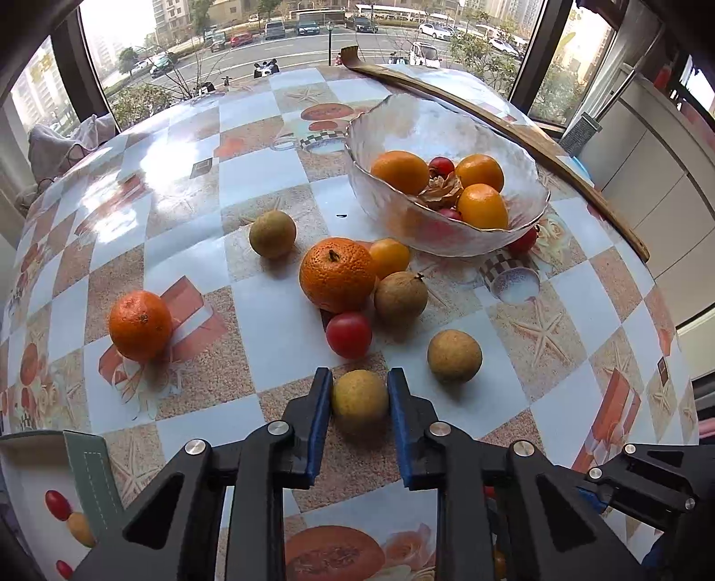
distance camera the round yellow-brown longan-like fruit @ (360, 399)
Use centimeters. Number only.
10.3
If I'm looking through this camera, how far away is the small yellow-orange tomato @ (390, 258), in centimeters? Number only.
13.6
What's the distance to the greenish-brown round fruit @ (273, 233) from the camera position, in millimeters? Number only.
137
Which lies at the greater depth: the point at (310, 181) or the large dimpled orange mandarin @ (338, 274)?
point at (310, 181)
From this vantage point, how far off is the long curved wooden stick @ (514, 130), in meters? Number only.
0.220
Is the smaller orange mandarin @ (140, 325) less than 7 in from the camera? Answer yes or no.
yes
